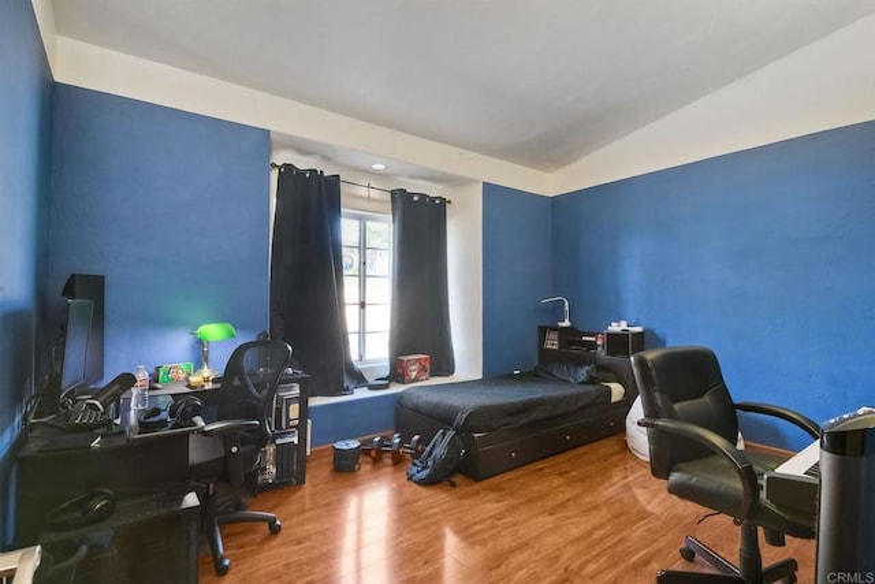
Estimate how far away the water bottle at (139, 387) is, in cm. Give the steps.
Endpoints: (141, 365), (139, 410)
Real size ≈ 23.5 cm
Size in pixels = √((141 - 139)² + (410 - 365)²) = 45 px
Focal length ≈ 410 px
Depth = focal length · real size / size in pixels = 410 · 23.5 / 45 = 214.1 cm
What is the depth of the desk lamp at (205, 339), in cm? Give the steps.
Endpoints: (210, 322), (210, 380)
Real size ≈ 36.3 cm
Size in pixels = 380 - 322 = 58 px
Depth = focal length · real size / size in pixels = 410 · 36.3 / 58 = 256.6 cm
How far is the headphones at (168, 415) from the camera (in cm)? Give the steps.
Endpoints: (139, 416), (203, 410)
Real size ≈ 29.0 cm
Size in pixels = √((203 - 139)² + (416 - 410)²) = 64 px
Depth = focal length · real size / size in pixels = 410 · 29.0 / 64 = 185.8 cm
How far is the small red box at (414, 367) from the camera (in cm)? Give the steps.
Endpoints: (394, 369), (430, 369)
Real size ≈ 35.4 cm
Size in pixels = 430 - 394 = 36 px
Depth = focal length · real size / size in pixels = 410 · 35.4 / 36 = 403.2 cm
